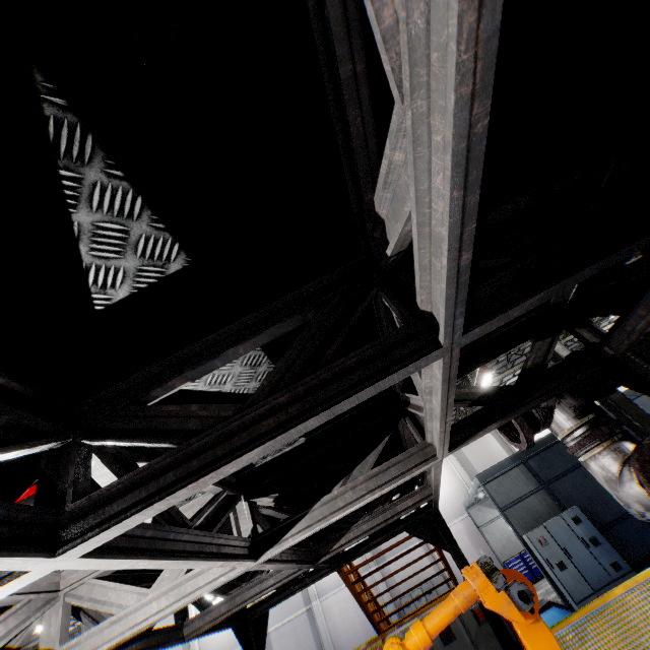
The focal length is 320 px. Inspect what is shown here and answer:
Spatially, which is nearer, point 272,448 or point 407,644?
point 272,448

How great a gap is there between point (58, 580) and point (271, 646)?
904 inches

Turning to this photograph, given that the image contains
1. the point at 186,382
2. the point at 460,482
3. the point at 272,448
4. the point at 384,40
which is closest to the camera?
the point at 384,40

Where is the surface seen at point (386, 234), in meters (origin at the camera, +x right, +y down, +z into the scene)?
(0.29, -0.44, 1.56)

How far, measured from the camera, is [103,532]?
139 centimetres

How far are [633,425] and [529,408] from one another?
311 inches

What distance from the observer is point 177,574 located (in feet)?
10.1

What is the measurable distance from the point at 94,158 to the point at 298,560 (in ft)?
15.4

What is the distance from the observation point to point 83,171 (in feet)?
3.86

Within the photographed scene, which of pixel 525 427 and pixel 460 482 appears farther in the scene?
pixel 460 482

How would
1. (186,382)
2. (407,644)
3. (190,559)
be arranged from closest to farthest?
1. (186,382)
2. (190,559)
3. (407,644)

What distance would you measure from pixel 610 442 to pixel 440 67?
3531mm

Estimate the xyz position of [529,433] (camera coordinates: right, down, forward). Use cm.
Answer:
(197, 104, 312)

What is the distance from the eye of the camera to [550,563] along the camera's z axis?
10758 mm

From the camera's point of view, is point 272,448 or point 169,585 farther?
point 169,585

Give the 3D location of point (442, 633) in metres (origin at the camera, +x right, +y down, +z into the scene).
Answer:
(2.06, 5.42, 5.72)

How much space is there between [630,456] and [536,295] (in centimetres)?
215

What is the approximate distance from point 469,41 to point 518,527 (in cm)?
1555

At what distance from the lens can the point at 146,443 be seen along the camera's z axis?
162 centimetres

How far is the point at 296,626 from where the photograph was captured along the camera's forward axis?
19531mm

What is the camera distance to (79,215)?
1.27m

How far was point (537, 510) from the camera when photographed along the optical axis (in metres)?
12.2

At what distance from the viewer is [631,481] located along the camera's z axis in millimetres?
2615
